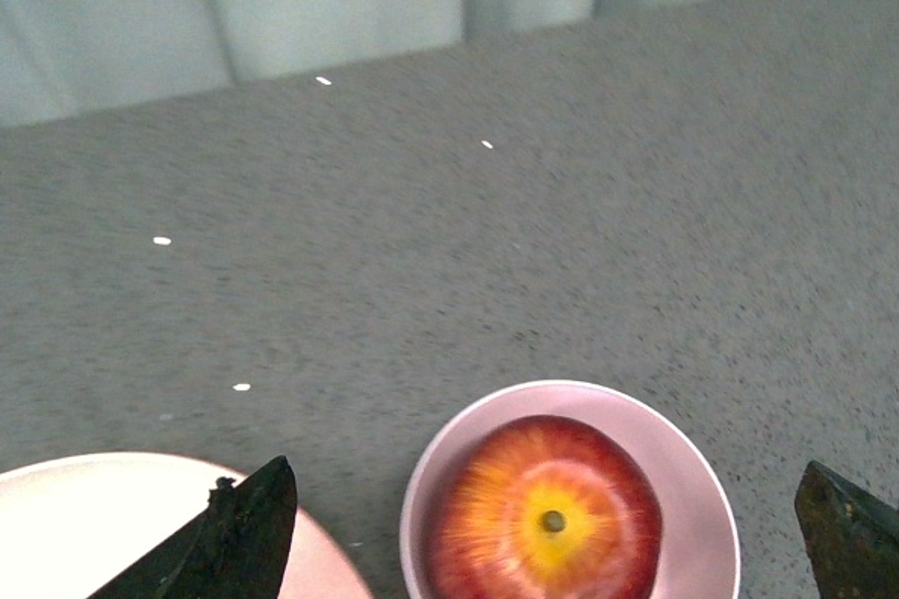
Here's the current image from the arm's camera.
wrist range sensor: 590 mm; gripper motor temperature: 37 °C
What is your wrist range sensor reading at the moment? 590 mm
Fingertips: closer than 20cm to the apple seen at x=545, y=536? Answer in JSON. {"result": true}
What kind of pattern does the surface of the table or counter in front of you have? It is grey with fine, darker speckles all over.
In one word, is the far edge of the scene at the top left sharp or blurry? Blurry
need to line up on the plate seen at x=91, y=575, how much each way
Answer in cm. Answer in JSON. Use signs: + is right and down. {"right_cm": -15.8, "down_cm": 11.2}
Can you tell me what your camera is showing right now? I see a red and yellow apple in a pink bowl on a speckled grey surface, with part of a pale round dish at the lower left and my dark gripper fingers at the bottom edges.
